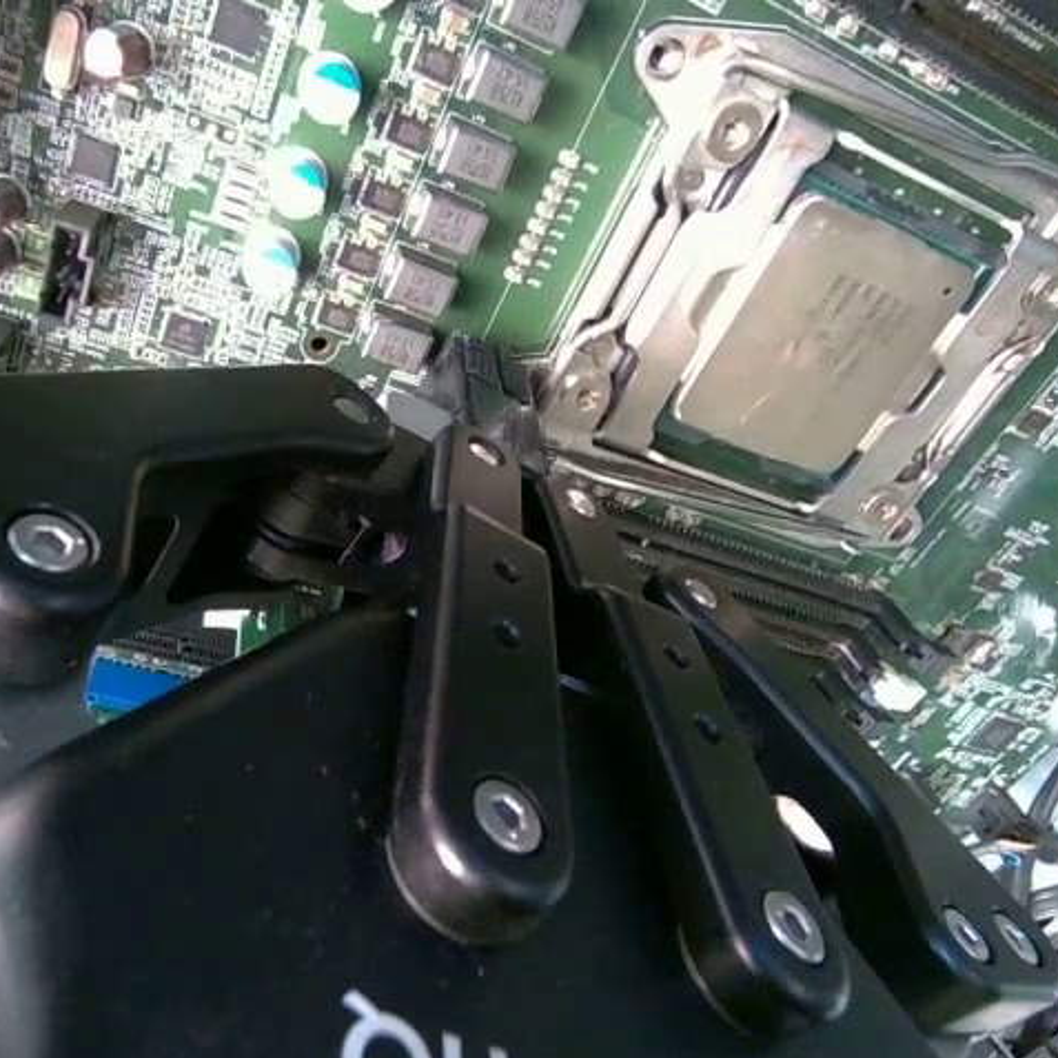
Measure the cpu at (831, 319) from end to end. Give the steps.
Real size ≈ 4.4 cm
Edge pixels: (759, 454), (884, 221)
Size in the image = √((884 − 759)² + (454 − 221)²) = 264 px
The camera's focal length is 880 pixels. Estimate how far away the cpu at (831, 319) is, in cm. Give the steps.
Distance = focal length × real size / size in the image = 880 × 4.4 / 264 = 14.7 cm
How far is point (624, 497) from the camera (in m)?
0.174
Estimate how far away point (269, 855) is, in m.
0.063
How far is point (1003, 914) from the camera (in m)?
0.097
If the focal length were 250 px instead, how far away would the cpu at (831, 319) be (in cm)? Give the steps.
Distance = focal length × real size / size in the image = 250 × 4.4 / 264 = 4.2 cm
